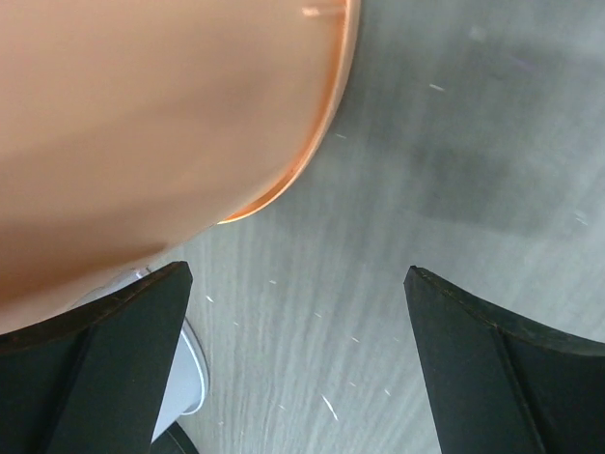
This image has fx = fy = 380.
Prompt: how far away is point column 362, row 136 from the camera in this shot
Use a full sentence.
Response: The camera sees point column 362, row 136 at a depth of 16.5 cm.

Prompt: Which one is closer up, point column 34, row 399 or point column 508, row 303? Use a full sentence.
Response: Between point column 34, row 399 and point column 508, row 303, the lens is nearest to point column 34, row 399.

Prompt: what depth is point column 393, row 297 at
Use a full sentence.
Response: Along the camera's viewing axis, point column 393, row 297 is 19.8 cm out.

Prompt: Which one is farther, camera-wise: point column 255, row 250 or point column 467, row 131? Use a full sentence.
Response: Looking at point column 255, row 250 and point column 467, row 131, the one further back is point column 255, row 250.

Prompt: point column 348, row 226 further than 30 cm from cam
Response: No.

Prompt: how far apart point column 255, row 250 and point column 508, row 303
Use a full sentence.
Response: The distance from point column 255, row 250 to point column 508, row 303 is 14.2 cm.

Prompt: distance from point column 348, row 226 to point column 362, row 136? Use a full sentence.
Response: The direct distance between point column 348, row 226 and point column 362, row 136 works out to 4.7 cm.

